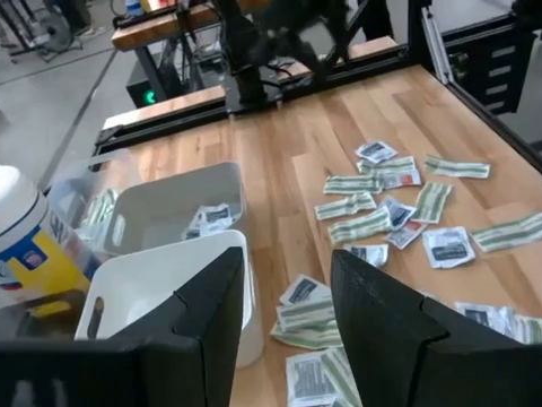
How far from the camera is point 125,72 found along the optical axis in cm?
371.3

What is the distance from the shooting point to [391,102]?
0.699 m

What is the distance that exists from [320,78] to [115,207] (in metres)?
0.496

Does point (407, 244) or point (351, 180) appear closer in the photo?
point (407, 244)

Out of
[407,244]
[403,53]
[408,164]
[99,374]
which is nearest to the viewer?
[99,374]

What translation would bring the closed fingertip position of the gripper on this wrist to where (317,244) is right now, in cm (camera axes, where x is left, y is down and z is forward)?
(-5.6, 3.6, 38.6)

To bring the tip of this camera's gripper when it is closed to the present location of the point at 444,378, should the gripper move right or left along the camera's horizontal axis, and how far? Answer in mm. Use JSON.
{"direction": "right", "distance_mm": 19}

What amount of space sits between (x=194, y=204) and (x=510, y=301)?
43.3 centimetres

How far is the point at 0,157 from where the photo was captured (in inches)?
116.81

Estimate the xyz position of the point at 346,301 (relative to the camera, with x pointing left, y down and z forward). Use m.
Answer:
(-0.019, 0.024, 0.092)

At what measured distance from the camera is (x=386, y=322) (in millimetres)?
72

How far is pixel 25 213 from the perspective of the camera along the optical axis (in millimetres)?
389

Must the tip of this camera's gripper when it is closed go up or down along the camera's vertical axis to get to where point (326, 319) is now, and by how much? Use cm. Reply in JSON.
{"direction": "down", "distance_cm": 10.9}

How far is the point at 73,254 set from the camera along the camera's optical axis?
447mm

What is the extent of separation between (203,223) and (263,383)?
0.257 metres

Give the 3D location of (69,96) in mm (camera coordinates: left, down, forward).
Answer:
(2032, -1076, 3611)

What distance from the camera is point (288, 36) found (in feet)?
1.601

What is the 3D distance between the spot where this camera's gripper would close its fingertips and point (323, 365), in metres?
0.302

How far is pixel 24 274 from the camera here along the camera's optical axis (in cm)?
40.4

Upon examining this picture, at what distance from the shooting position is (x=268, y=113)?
0.778m

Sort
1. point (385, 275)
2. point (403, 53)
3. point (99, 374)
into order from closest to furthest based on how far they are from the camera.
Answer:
point (99, 374)
point (385, 275)
point (403, 53)

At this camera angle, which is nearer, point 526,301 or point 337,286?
point 337,286

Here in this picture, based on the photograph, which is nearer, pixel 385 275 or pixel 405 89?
pixel 385 275

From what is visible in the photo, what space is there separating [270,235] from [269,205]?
0.216 ft

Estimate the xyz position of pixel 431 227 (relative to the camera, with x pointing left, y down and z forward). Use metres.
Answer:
(-0.204, 0.031, 0.468)

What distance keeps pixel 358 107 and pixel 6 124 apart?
3.932 metres

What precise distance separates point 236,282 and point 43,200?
0.424 metres
